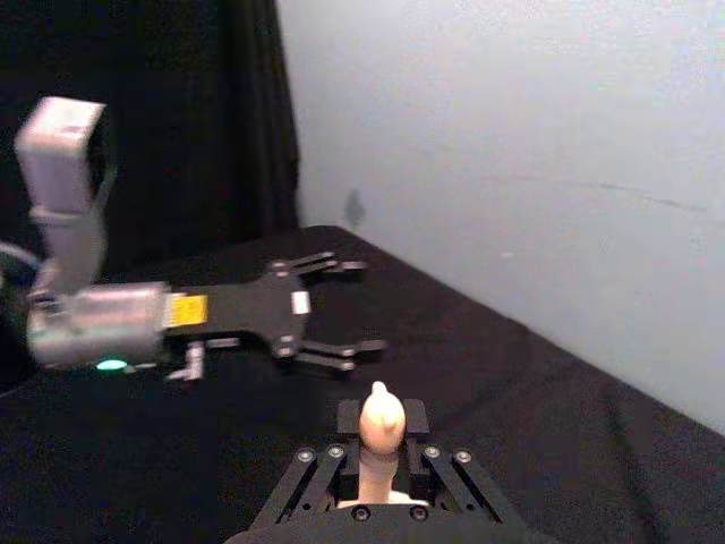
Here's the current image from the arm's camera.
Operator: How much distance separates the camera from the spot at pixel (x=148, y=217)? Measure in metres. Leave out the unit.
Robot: 0.856
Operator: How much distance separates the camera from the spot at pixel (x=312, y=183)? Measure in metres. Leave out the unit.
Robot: 0.889
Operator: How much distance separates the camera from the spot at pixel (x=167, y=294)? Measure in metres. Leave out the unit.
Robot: 0.308
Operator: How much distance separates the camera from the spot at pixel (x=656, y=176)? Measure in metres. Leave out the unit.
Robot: 0.356
